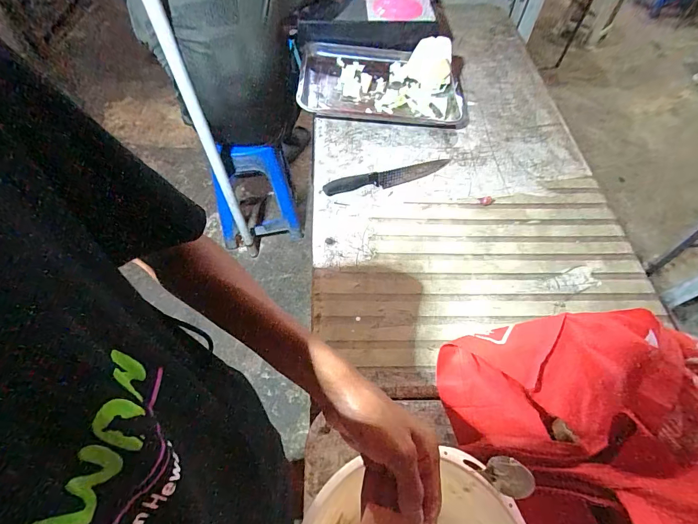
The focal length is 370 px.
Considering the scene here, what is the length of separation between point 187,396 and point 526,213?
2.246ft

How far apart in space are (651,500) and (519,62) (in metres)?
1.093

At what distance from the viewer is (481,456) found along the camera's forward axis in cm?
43.4

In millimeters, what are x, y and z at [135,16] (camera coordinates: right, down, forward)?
(-524, -603, 899)

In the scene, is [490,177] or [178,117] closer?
[490,177]

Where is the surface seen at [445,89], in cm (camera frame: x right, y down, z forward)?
(25.2, -45.1, 95.9)

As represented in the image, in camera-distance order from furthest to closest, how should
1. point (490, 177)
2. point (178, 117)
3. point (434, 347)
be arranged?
point (178, 117) → point (490, 177) → point (434, 347)

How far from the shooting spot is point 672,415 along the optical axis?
0.382 metres

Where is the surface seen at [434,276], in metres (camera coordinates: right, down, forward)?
(0.152, 0.027, 0.650)

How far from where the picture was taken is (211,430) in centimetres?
39.9

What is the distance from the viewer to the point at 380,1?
0.977 meters

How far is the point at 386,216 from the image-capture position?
72.3cm

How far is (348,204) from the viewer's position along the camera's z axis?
0.727 metres

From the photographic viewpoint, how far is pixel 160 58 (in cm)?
96.0

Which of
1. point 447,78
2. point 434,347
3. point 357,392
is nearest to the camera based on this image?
point 357,392

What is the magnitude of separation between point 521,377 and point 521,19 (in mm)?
1506

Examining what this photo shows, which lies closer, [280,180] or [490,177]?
[490,177]

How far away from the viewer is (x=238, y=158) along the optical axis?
1311mm

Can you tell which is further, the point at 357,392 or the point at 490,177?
the point at 490,177

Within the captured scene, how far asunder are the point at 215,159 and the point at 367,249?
2.632 ft

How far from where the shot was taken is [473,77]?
100.7cm

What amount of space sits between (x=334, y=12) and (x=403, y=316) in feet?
3.021

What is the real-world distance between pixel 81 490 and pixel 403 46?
44.84 inches
